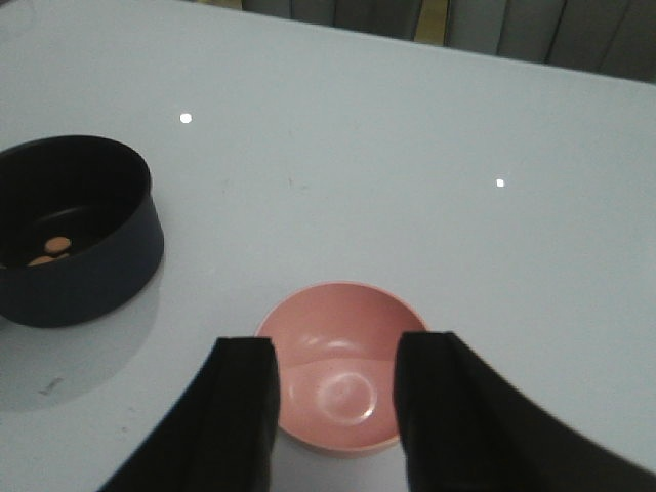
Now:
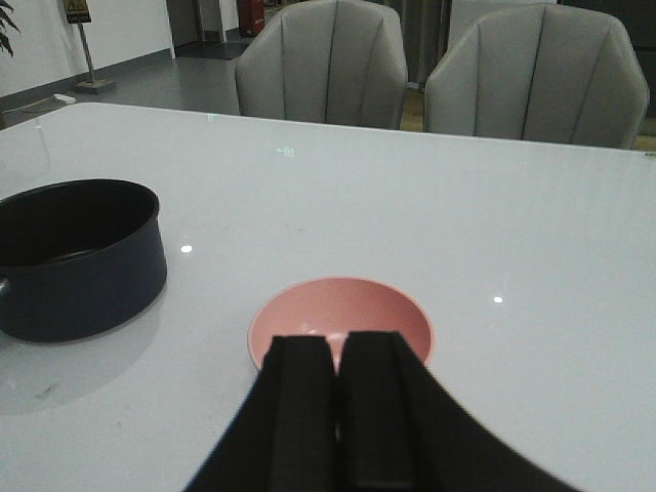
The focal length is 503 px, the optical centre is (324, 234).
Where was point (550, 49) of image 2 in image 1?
out of view
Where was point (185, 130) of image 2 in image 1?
[175, 32]
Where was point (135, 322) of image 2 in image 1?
[134, 303]
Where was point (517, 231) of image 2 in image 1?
[532, 199]
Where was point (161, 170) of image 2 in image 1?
[151, 92]
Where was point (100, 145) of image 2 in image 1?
[82, 50]
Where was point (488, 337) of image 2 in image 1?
[489, 338]
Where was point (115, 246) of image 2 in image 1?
[107, 244]
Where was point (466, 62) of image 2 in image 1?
out of view
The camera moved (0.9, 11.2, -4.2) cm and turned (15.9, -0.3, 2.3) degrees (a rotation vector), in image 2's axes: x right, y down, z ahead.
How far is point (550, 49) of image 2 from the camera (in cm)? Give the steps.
Same point in image 1: out of view, so can't triangulate
Depth by eye ≈ 118.4 cm
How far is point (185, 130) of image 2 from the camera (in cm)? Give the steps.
Same point in image 1: (175, 32)
Lens distortion: small
With the camera's turn undone = (175, 32) rotated by (-15.9, 0.3, -2.3) degrees = (183, 187)
Shift in y = 187 − 130 = 57 px
Pixels from centre = 187 − 234 = -47 px
Depth = (focal length × move down − pixels from centre × move ahead) / shift = (503 × 11.2 − (-47) × (-4.2)) / 57 = (5633.6 − 197.4) / 57 = 5436.2 / 57 = 95.4 cm
